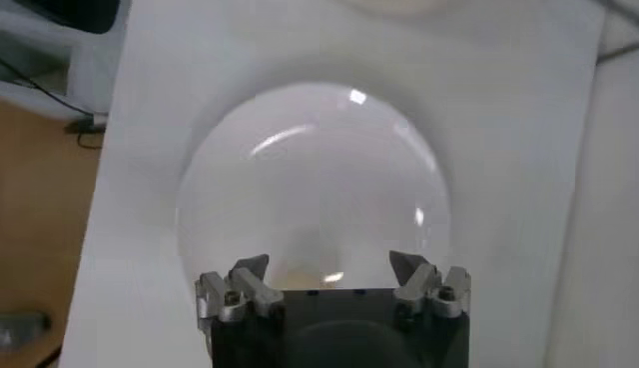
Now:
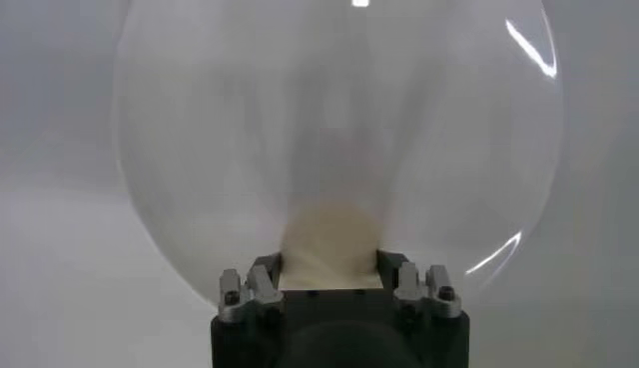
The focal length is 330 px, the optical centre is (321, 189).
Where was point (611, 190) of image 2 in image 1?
[486, 287]
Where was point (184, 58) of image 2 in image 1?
[221, 177]
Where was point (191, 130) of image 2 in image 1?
[217, 219]
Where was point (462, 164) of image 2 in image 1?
[385, 259]
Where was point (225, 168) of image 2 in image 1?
[233, 244]
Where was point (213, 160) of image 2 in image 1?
[227, 238]
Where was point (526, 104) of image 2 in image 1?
[428, 227]
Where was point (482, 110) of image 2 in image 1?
[401, 226]
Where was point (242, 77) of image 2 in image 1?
[253, 191]
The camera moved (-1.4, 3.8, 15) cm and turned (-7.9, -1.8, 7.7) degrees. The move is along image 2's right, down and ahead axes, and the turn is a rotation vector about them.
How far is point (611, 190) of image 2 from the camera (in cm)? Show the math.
Same point in image 1: (486, 287)
Lens distortion: small
With the camera's turn undone = (486, 287) rotated by (7.9, 1.8, -7.7) degrees = (503, 217)
Shift in x = 503 - 611 = -108 px
Pixels from centre = 503 - 321 = 182 px
Depth = (focal length * move right - pixels from centre * move ahead) / shift = (330 * (-1.4) - 182 * 15) / (-108) = (-462 - 2730) / (-108) = -3192 / (-108) = 29.6 cm
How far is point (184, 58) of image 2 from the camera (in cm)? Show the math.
Same point in image 1: (221, 177)
Lens distortion: small
With the camera's turn undone = (221, 177) rotated by (7.9, 1.8, -7.7) degrees = (227, 144)
Shift in y = 144 - 58 = 86 px
Pixels from centre = 144 - 189 = -45 px
Depth = (focal length * move down - pixels from centre * move ahead) / shift = (330 * 3.8 - (-45) * 15) / 86 = (1254 - (-675)) / 86 = 1929 / 86 = 22.4 cm
